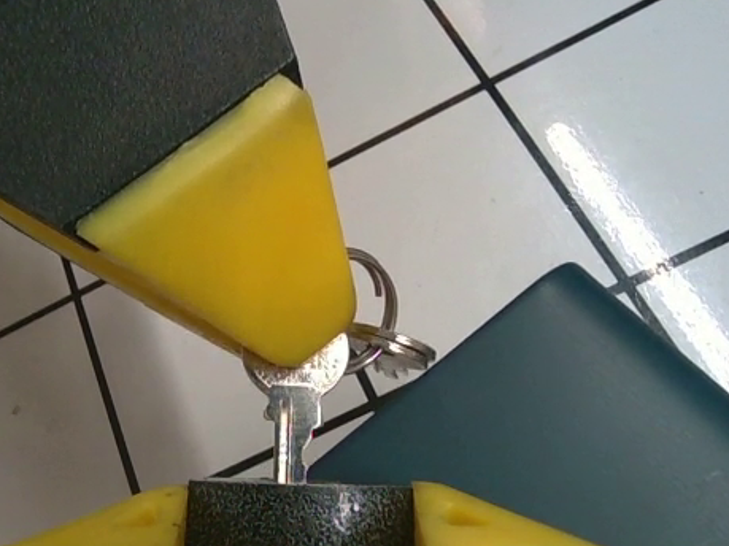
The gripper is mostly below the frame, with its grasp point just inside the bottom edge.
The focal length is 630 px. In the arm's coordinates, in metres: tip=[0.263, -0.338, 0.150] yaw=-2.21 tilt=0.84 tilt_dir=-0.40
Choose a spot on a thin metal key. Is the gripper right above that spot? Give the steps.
Thin metal key: pixel (294, 391)
Spot straight below the gripper: (292, 519)
Offset right in the picture ≈ 0.001 m
Offset up in the picture ≈ 0.019 m
Picture right, in the arm's axes = (cos(yaw), sin(yaw)) = (cos(-2.21), sin(-2.21)) = (-0.597, -0.803)
Picture up, in the arm's axes = (-sin(yaw), cos(yaw)) = (0.803, -0.597)
Move = offset right × picture right + offset up × picture up = 0.001 × (-0.597, -0.803) + 0.019 × (0.803, -0.597) = (0.015, -0.012) m
Target = tip + move = (0.263, -0.338) + (0.015, -0.012) = (0.278, -0.350) m
Distance to move = √(0.015² + (-0.012)²) = 0.019 m
Lined up (within 0.02 m)? 0.019 < 0.02, so yes
